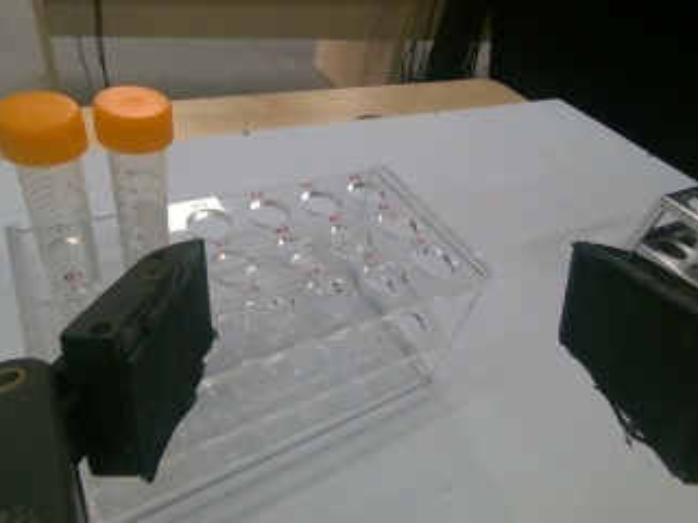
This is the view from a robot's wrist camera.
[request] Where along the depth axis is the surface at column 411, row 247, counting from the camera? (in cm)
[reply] 19.0 cm from the camera.
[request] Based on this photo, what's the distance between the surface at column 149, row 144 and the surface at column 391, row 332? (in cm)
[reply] Straight line: 11.7 cm.
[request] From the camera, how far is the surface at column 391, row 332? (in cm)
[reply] It's 19.9 cm away.
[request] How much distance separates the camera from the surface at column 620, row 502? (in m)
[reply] The surface at column 620, row 502 sits about 0.204 m away.
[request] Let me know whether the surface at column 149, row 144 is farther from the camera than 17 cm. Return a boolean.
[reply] False
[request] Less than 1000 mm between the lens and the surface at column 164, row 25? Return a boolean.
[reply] False
